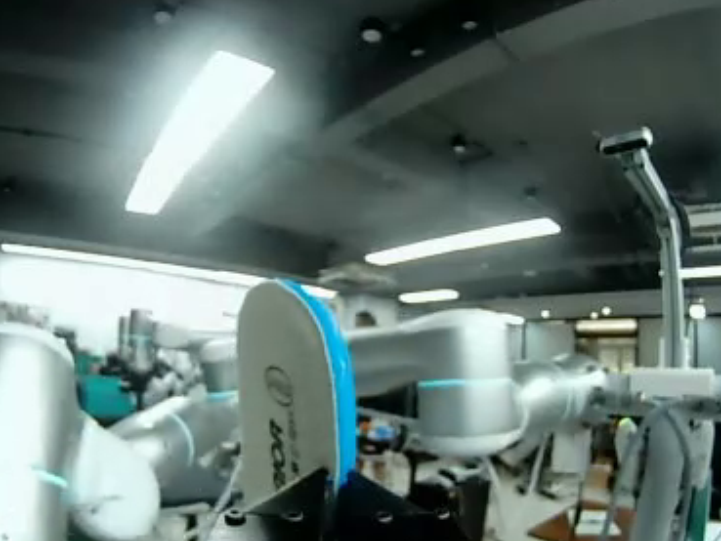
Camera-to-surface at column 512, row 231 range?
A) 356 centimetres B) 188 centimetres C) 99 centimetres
A) 356 centimetres
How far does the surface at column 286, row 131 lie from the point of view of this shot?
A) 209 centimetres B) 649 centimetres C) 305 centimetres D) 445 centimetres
C) 305 centimetres
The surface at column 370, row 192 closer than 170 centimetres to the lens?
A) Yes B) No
B) No
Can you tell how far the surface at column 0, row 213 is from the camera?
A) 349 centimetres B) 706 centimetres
A) 349 centimetres
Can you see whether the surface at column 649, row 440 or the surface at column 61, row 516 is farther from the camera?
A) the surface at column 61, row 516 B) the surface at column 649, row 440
B) the surface at column 649, row 440
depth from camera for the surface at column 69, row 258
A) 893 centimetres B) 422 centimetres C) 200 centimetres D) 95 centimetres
B) 422 centimetres
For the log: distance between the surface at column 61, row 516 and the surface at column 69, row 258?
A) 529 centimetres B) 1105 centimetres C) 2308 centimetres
A) 529 centimetres
